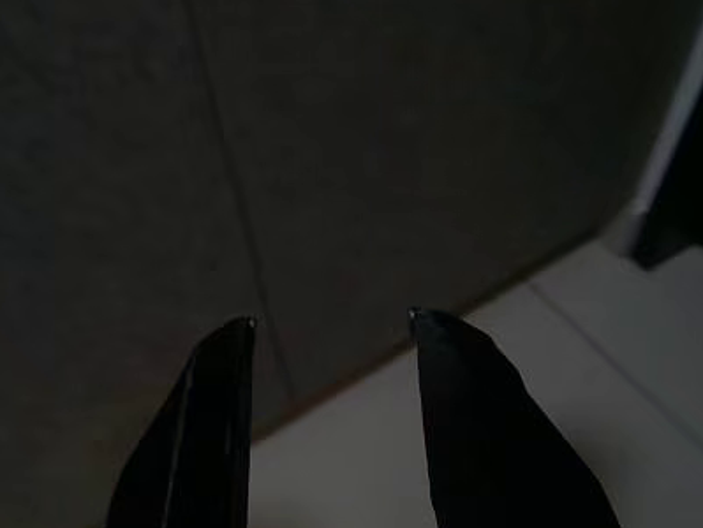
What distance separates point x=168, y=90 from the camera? 44.6 centimeters.
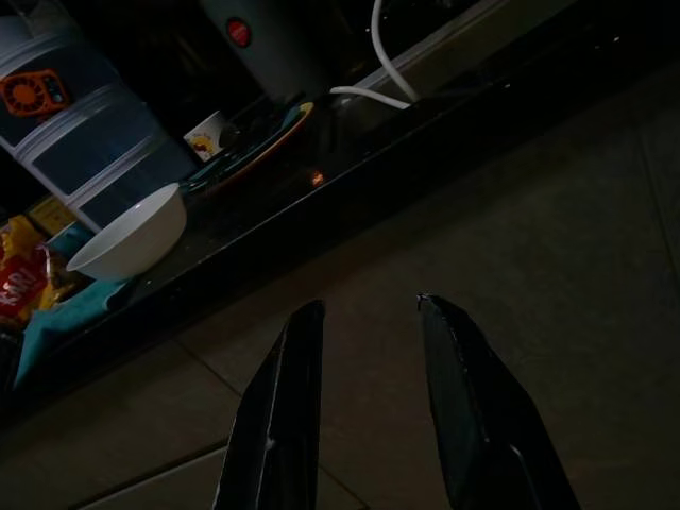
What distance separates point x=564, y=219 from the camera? 40.7 centimeters.
